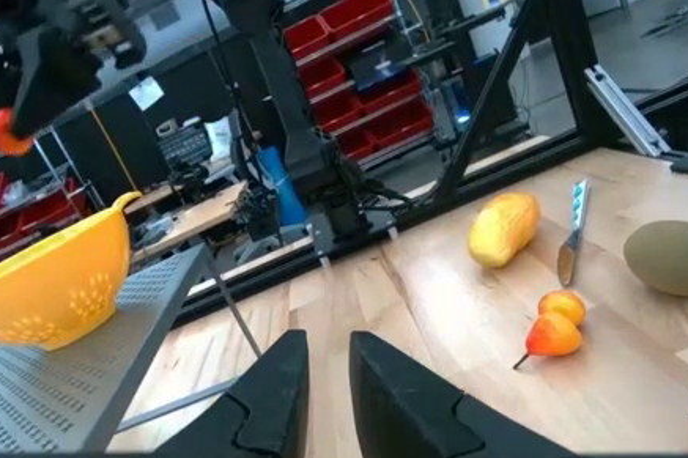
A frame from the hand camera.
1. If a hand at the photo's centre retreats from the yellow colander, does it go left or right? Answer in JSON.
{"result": "right"}
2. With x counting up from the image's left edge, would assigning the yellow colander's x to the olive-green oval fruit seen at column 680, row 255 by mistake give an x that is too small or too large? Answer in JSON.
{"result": "too small"}
